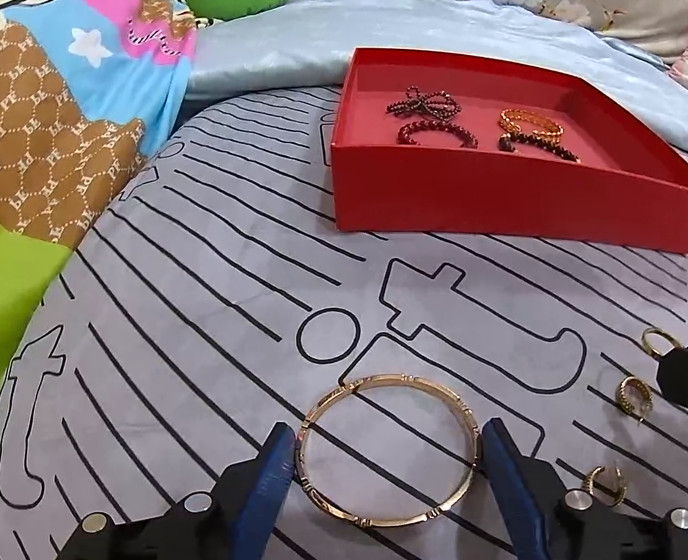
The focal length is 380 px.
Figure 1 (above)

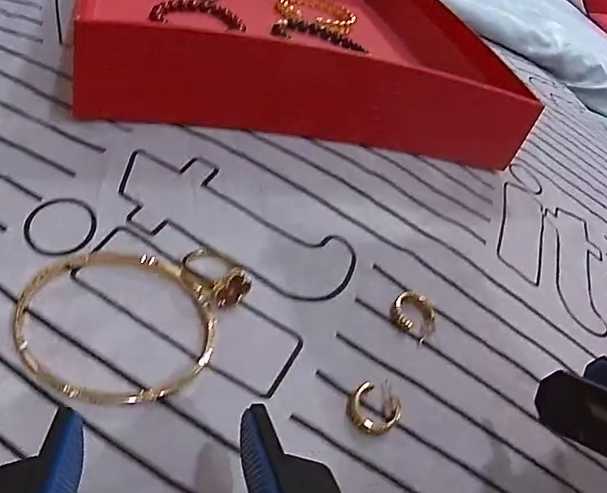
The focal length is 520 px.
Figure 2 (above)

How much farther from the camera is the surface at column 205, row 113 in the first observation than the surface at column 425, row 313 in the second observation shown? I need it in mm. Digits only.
142

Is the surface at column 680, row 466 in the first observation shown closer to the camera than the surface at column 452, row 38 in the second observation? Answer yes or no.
yes

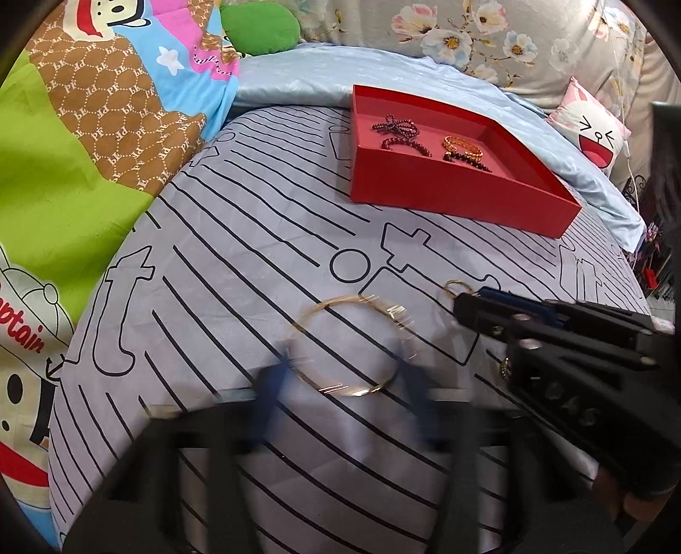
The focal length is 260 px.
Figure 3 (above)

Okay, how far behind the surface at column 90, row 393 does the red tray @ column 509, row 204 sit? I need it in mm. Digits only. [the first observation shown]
40

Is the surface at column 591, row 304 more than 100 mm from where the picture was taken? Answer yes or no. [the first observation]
yes

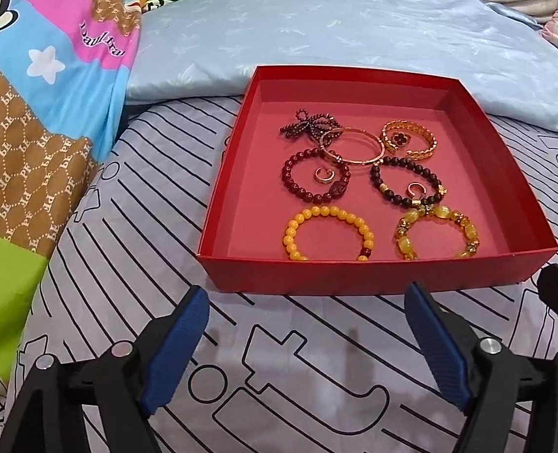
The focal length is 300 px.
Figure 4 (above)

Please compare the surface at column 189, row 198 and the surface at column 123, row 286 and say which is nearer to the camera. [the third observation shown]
surface at column 123, row 286

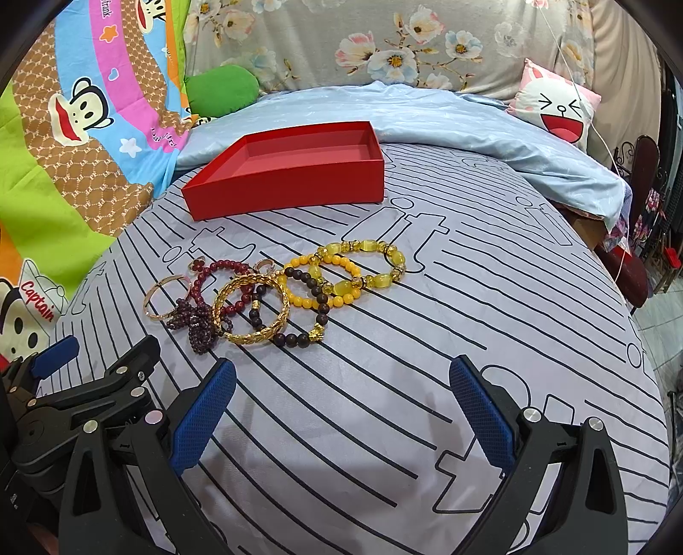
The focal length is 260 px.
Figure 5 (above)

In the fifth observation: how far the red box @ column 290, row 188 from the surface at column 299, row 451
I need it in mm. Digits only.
242

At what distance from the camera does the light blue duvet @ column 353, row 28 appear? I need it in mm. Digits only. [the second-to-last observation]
402

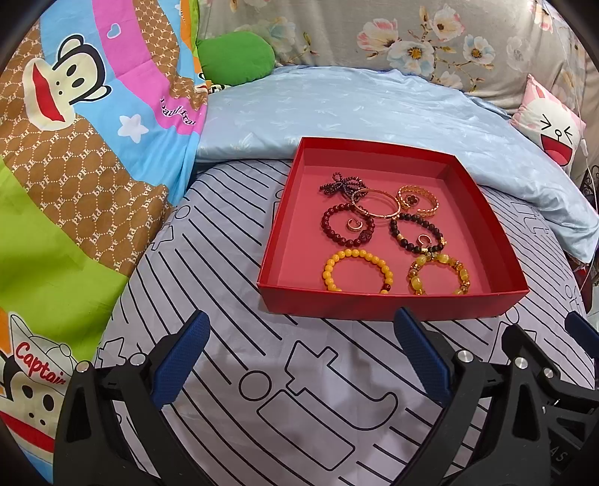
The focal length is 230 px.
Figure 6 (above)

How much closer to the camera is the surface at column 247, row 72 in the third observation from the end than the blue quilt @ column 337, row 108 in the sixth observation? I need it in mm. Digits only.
110

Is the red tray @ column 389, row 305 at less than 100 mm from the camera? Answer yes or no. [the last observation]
no

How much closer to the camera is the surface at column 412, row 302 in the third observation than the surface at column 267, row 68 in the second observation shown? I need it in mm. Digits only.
57

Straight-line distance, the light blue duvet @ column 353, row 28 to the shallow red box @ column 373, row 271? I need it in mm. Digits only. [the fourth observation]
427

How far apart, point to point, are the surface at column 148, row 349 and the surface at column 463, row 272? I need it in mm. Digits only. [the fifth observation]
231

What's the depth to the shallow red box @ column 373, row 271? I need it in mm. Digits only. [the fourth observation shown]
159

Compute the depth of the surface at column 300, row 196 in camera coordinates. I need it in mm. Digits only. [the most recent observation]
285

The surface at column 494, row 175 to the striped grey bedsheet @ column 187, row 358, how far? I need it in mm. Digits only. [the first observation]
155

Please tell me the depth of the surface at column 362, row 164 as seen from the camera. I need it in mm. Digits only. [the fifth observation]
242

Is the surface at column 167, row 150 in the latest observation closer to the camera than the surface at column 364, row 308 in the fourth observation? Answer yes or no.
no

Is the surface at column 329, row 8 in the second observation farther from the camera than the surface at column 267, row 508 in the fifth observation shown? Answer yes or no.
yes

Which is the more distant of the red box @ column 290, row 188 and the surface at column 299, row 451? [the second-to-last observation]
red box @ column 290, row 188

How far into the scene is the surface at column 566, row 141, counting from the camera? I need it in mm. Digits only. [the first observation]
283

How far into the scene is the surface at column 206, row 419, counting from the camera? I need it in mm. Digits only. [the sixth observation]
128

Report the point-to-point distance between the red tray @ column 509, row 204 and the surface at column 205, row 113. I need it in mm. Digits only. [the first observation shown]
304

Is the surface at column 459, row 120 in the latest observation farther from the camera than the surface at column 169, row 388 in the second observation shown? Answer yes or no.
yes

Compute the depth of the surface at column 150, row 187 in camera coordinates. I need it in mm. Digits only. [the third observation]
200

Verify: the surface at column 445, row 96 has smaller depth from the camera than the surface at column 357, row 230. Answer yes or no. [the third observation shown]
no

